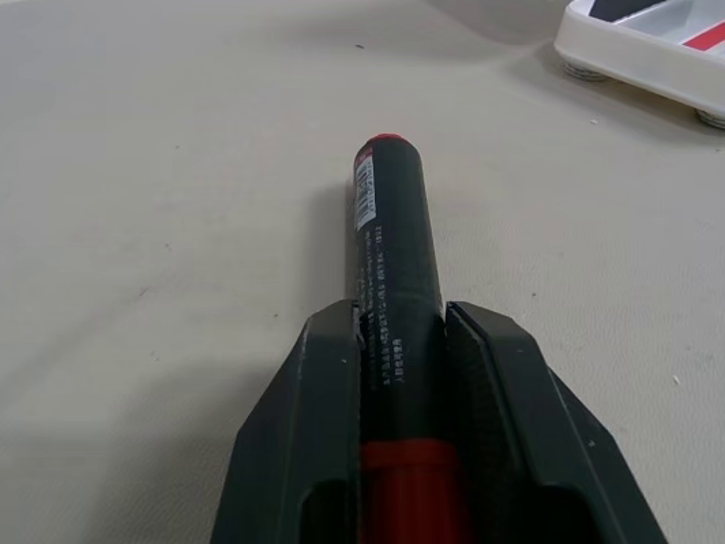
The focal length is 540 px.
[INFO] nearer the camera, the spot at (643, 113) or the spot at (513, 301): the spot at (513, 301)
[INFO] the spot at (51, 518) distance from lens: 0.092m
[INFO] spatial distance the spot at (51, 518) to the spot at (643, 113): 0.221m
